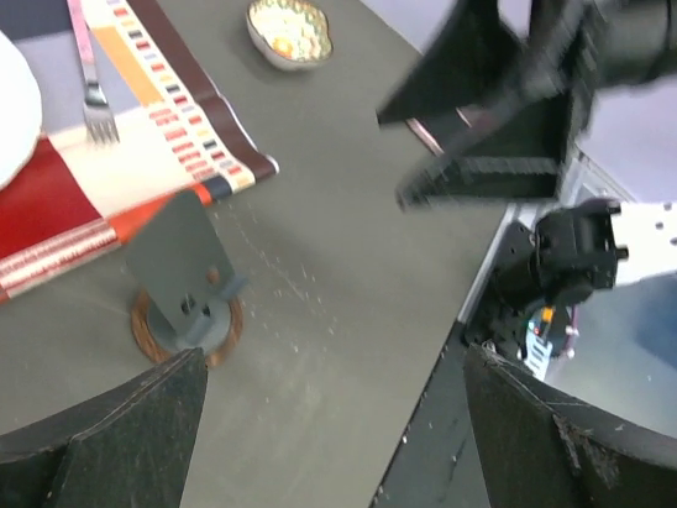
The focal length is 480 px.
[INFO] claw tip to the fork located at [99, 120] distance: 40.5 cm
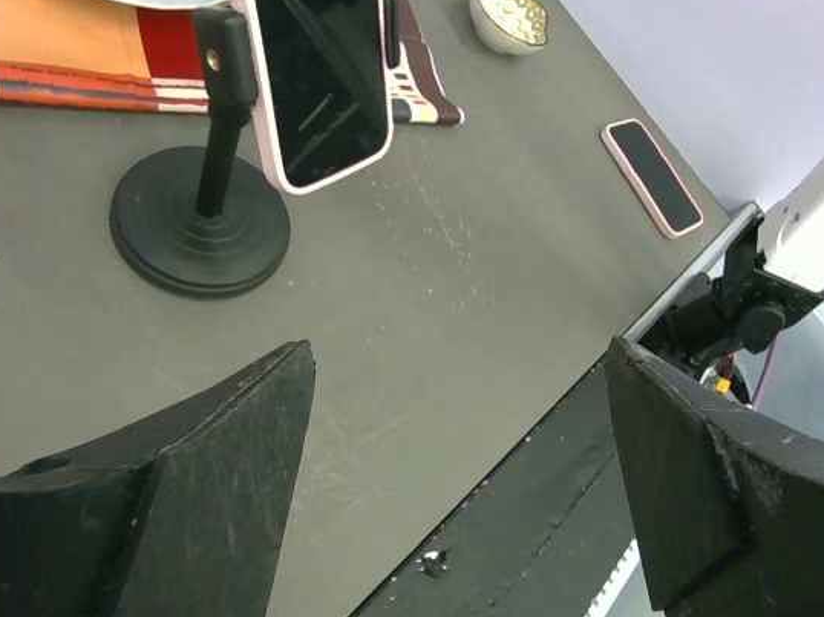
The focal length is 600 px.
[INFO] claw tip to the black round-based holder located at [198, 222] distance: 29.3 cm
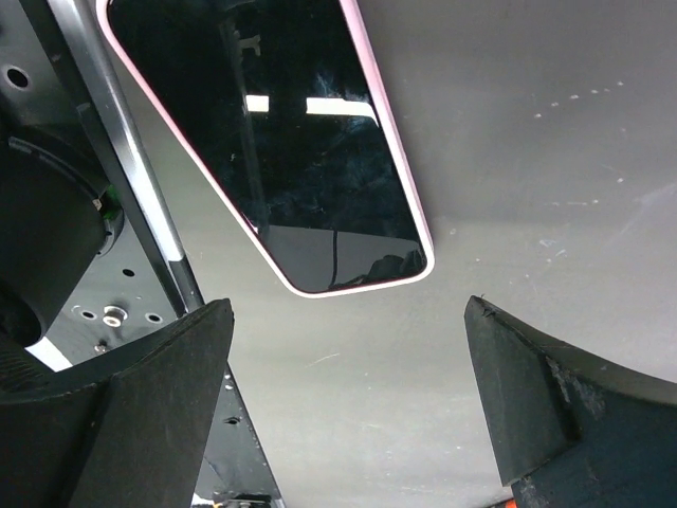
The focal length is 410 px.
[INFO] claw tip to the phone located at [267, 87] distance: 8.0 cm
